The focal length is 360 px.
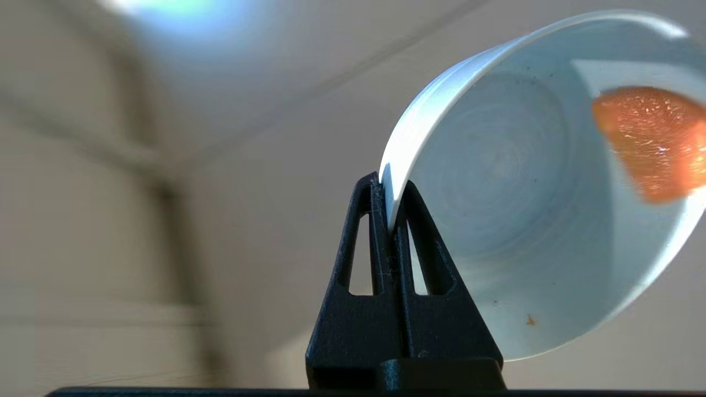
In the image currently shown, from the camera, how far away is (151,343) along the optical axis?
0.326m

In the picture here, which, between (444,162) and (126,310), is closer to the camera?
(444,162)

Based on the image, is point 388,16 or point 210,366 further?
point 388,16

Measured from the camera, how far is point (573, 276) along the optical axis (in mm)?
183

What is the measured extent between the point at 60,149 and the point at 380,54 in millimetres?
349

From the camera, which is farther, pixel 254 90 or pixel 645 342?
pixel 254 90

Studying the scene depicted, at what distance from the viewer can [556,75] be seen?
5.99 inches

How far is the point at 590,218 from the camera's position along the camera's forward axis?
0.599ft

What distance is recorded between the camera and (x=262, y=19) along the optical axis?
1.593ft

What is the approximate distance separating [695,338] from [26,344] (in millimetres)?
473

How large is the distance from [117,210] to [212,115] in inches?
6.20

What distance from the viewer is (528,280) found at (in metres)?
0.188

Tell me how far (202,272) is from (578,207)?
34.2 centimetres

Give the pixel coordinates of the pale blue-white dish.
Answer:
(513, 182)

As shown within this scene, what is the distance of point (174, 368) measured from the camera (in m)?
0.333

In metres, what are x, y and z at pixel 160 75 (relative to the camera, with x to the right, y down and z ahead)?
(-0.270, -0.182, 0.497)

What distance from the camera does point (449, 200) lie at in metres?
0.180

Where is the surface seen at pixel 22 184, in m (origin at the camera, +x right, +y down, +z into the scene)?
(-0.275, -0.017, 0.296)
